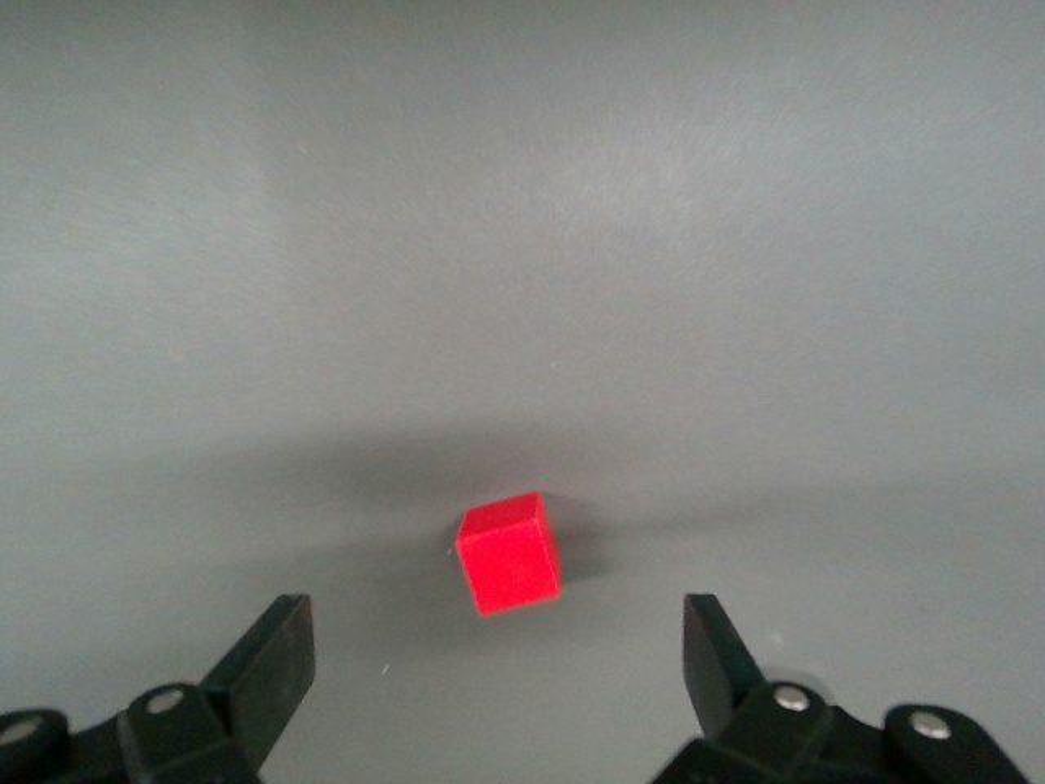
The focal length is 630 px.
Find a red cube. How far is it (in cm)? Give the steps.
Location: (506, 546)
Edges: (493, 504), (522, 604)
Apparent span = sqrt((522 - 493)**2 + (604 - 504)**2) = 104 px
True span ~ 4.4 cm
Distance from the camera = focal length * true span / apparent span = 630 * 4.4 / 104 = 26.7 cm
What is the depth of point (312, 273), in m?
0.271
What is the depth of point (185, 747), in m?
0.091
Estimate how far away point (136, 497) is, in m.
0.288
